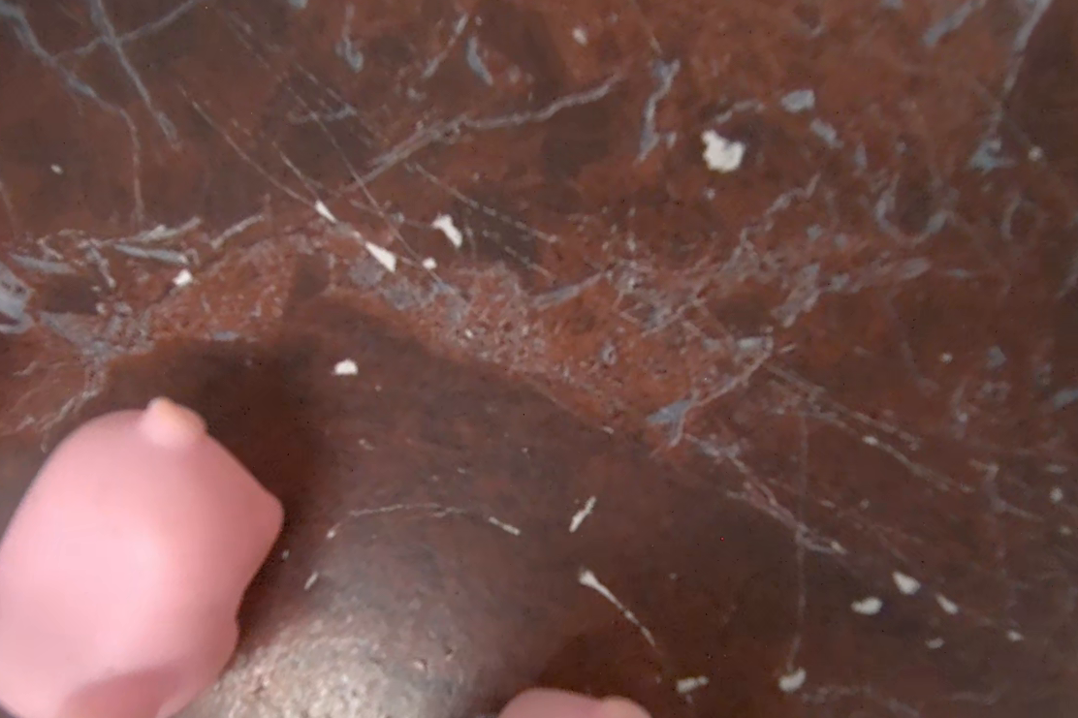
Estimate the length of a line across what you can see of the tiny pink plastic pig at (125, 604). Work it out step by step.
Physical size ≈ 3.3 cm
Opposite edges: (27, 491), (201, 691)
Size in pixels = √((201 − 27)² + (691 − 491)²) = 265 px
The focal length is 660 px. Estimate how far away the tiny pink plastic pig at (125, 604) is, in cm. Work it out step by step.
Depth = focal length × physical size / size in pixels = 660 × 3.3 / 265 = 8.2 cm
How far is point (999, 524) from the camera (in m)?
0.093
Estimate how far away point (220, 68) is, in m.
0.106
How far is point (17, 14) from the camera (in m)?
0.111
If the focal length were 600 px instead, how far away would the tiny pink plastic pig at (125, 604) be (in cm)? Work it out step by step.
Depth = focal length × physical size / size in pixels = 600 × 3.3 / 265 = 7.5 cm
